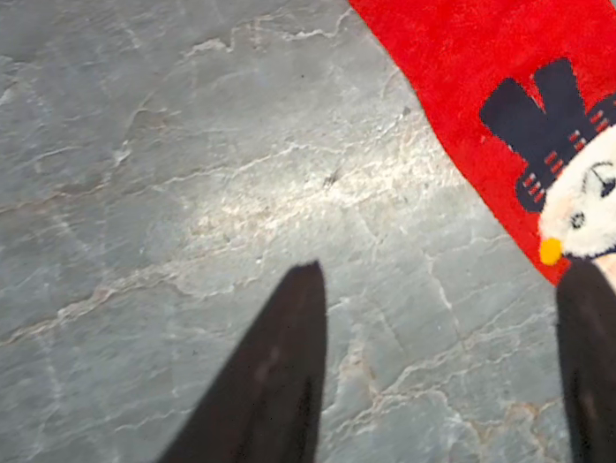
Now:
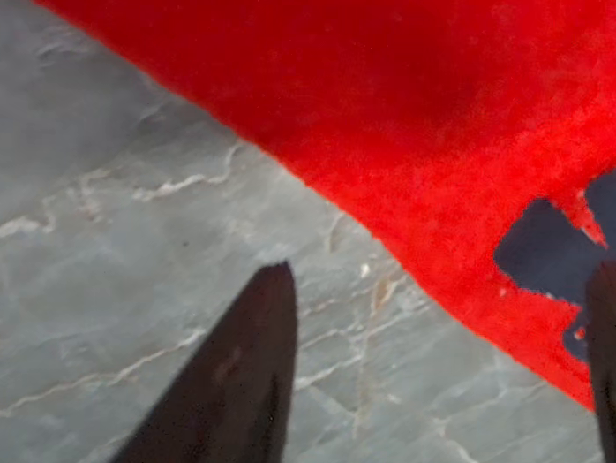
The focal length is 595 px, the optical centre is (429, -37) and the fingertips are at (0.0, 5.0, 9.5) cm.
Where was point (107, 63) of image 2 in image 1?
out of view
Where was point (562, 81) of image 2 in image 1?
out of view
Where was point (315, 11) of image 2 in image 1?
out of view
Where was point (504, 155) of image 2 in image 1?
[490, 41]
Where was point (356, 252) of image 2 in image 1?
[397, 102]
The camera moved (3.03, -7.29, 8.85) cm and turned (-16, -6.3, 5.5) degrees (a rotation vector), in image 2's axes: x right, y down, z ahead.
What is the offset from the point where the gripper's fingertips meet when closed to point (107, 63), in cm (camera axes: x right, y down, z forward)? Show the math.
Same point in image 1: out of view, so can't triangulate
Depth by eye: about 10.7 cm
Right of the camera = (x - centre x) * depth / focal length = (107 - 429) * 10.7 / 595 = -5.8 cm
Down from the camera = (y - centre y) * depth / focal length = (63 - (-37)) * 10.7 / 595 = 1.8 cm
Offset = (right, down, depth) - fingertips = (-5.8, 1.8, 10.7) - (0.0, 5.0, 9.5) = (-5.8, -3.2, 1.2) cm
Between the fingers? no
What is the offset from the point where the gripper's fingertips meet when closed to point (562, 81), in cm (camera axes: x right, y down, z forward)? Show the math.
Same point in image 1: out of view, so can't triangulate
Depth by eye: about 11.9 cm
Right of the camera: about 2.7 cm
Down from the camera: about 2.2 cm
Offset = (right, down, depth) - fingertips = (2.7, 2.2, 11.9) - (0.0, 5.0, 9.5) = (2.7, -2.8, 2.4) cm
Between the fingers? no
